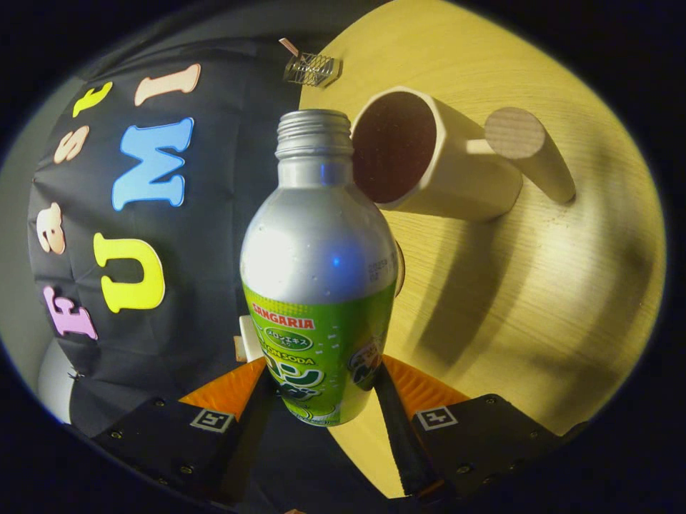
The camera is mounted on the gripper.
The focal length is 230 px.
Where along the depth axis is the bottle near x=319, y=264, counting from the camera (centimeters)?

~7.1 centimeters.

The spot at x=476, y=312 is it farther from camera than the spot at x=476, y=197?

Yes.

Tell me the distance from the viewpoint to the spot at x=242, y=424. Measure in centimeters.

~6.5 centimeters.

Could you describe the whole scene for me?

A wide-angle view shows a gripper with orange fingers and black-and-white markers holding a silver and green bottle. To the right is a light wooden tabletop with a pale mug-like container lying on its side, its dark interior visible. To the left, colourful letters are arranged on a black cloth.

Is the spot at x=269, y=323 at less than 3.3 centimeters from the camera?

No.

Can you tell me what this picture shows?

A gripper with orange fingers holds a silver and green soda bottle in front of a wooden table and a black cloth with colourful letters on it.

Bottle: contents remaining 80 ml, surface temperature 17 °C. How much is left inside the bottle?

There are 80 ml left in the bottle.

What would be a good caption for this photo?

A robot gripper holding a metal melon soda bottle.

